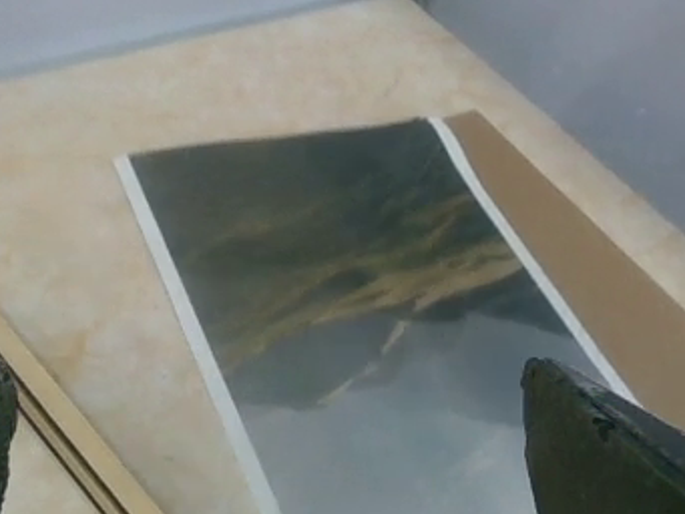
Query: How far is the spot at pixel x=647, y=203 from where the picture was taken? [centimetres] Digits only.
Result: 80.9
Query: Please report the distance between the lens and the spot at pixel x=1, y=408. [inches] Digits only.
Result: 5.4
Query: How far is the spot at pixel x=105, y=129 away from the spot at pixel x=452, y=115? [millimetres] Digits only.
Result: 324
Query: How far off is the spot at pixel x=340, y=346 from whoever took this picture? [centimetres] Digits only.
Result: 58.6
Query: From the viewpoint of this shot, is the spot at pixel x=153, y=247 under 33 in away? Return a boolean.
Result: True
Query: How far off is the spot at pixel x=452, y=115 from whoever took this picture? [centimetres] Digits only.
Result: 81.3
